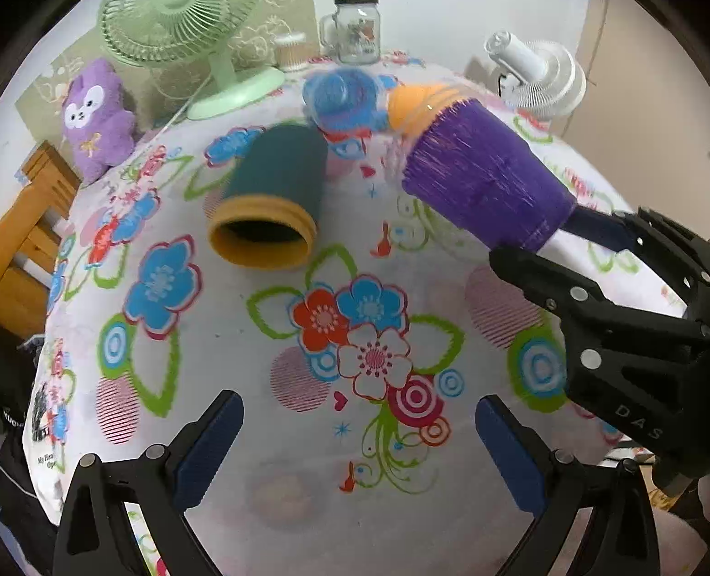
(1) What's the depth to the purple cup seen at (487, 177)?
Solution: 10.2 cm
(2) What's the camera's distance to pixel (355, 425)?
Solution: 13.6 cm
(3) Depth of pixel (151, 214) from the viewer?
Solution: 23.0 cm
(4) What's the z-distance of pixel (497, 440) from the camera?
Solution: 8.2 cm
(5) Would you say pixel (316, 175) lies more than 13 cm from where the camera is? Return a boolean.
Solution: True
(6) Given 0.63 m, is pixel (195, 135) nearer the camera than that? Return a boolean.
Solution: True
